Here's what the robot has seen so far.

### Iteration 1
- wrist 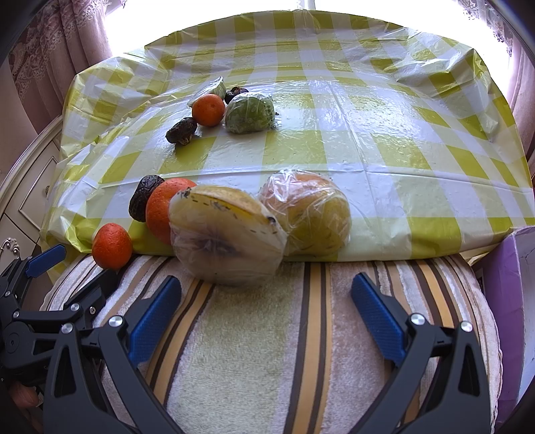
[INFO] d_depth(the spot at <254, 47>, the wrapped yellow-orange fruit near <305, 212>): 11.8 in
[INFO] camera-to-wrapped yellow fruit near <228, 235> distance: 3.6 in
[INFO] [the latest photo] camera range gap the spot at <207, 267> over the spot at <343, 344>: 1.2 in
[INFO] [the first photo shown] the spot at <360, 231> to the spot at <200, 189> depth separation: 1.6 in

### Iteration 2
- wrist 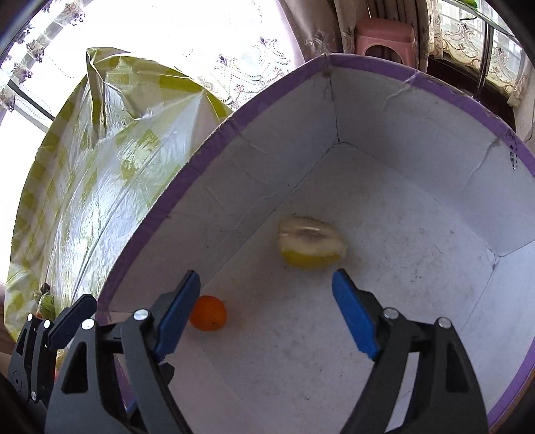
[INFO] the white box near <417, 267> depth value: 5.7 in
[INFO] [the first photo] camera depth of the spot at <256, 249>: 3.6 in

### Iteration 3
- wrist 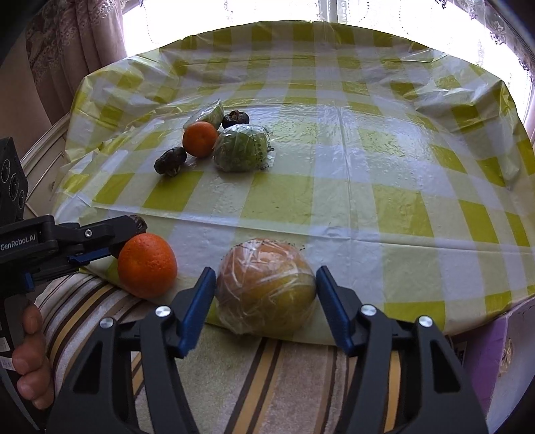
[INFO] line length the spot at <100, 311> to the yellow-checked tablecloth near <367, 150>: 12.0 in
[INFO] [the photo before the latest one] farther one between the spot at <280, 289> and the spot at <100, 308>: the spot at <280, 289>
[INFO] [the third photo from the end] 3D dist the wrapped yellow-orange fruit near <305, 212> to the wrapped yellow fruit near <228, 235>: 1.6 in

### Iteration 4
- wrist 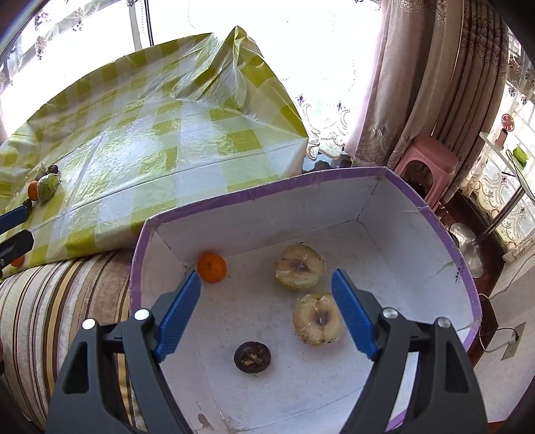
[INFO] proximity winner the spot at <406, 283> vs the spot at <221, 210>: the spot at <221, 210>
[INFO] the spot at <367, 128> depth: 35.0 in
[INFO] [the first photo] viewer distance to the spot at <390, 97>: 9.8 in
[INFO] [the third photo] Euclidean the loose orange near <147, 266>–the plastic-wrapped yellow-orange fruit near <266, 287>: 2.9 in
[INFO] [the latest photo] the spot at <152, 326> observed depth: 2.6 in
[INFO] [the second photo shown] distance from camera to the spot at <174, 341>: 2.7 in
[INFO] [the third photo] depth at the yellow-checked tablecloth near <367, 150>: 8.1 in
